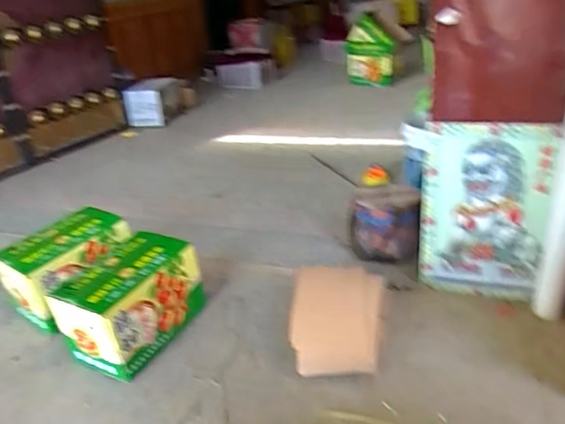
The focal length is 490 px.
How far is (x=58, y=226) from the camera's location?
1.72m

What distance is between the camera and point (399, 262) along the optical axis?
1.65 metres

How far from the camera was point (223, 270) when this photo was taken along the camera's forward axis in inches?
70.85

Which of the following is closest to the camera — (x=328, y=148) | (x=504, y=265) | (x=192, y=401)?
(x=192, y=401)

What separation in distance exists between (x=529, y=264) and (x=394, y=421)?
605 millimetres

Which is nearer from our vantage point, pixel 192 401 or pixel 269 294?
pixel 192 401

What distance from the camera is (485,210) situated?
1.39m

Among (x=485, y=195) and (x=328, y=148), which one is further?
(x=328, y=148)

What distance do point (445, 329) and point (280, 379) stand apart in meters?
0.49

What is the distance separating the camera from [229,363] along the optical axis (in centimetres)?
138.8

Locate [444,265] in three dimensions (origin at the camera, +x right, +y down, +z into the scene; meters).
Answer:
(0.499, 0.165, 1.504)

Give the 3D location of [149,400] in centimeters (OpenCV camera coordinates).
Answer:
(-36.2, 51.1, 132.7)

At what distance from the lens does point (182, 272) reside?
1494 millimetres

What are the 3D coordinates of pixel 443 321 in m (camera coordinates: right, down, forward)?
(0.465, 0.317, 1.410)

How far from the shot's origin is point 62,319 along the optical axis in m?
1.39

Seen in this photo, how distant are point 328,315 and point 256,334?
236mm

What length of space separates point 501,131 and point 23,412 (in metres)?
1.48

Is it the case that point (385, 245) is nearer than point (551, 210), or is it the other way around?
point (551, 210)

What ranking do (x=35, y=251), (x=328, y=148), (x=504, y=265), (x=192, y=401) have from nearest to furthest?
(x=192, y=401), (x=504, y=265), (x=35, y=251), (x=328, y=148)

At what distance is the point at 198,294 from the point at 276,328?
277 mm

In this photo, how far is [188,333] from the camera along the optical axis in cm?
151.4

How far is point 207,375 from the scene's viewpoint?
1363 millimetres

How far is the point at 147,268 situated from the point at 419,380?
814 millimetres
